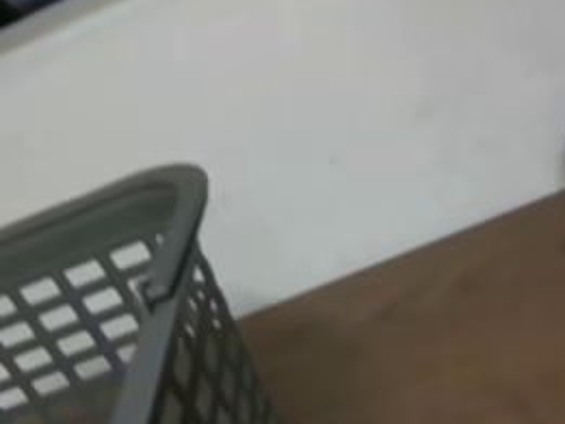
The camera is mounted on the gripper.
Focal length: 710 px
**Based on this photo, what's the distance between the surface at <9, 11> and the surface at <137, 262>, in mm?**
I get 343 millimetres.

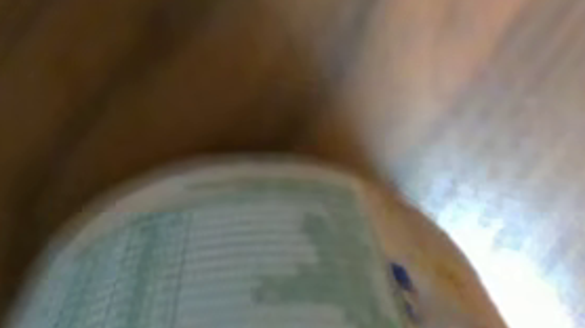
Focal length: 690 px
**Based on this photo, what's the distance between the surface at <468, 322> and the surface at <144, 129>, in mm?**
I get 52 millimetres.

